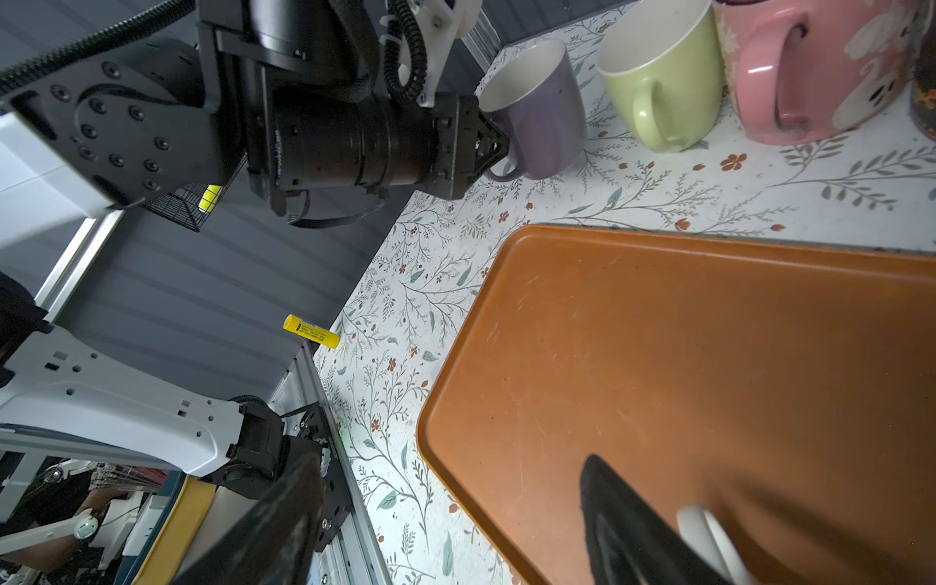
With the orange tray near (736, 366) and the pink mug near (817, 57) compared, the object at the greater distance from the fingertips is the pink mug.
The pink mug near (817, 57) is placed, relative to the purple mug near (531, 98), to the right in this shot.
The depth of the pink mug near (817, 57) relative to the purple mug near (531, 98), from the camera's perspective: closer.
